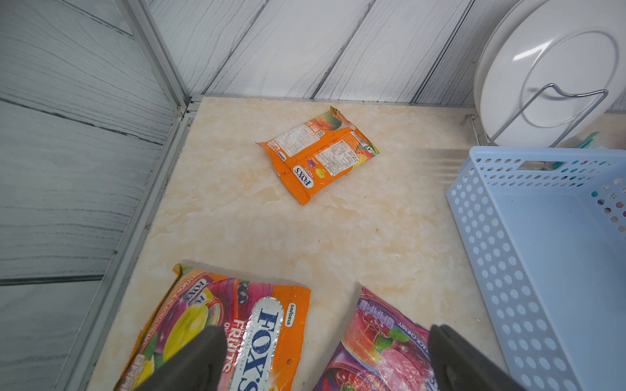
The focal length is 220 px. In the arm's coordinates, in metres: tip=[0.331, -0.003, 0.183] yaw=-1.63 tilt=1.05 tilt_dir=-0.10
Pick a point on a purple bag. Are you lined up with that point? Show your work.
Purple bag: at (379, 344)
Going straight down, the gripper lands at: (310, 348)
Gap right in the image: about 0.073 m
Gap up in the image: about 0.002 m
Image right, in the arm's axes = (cos(yaw), sin(yaw)) = (cos(-1.63), sin(-1.63)) = (-0.059, -0.998)
Image up, in the arm's axes = (-sin(yaw), cos(yaw)) = (0.998, -0.059)
Move = gap right * image right + gap up * image up = 0.073 * (-0.059, -0.998) + 0.002 * (0.998, -0.059) = (-0.002, -0.073) m
Goal = tip + move = (0.331, -0.003) + (-0.002, -0.073) = (0.329, -0.076) m
Length of the move = sqrt((-0.002)^2 + (-0.073)^2) = 0.073 m
Lined up (within 0.02 m)? 0.073 >= 0.02, so no
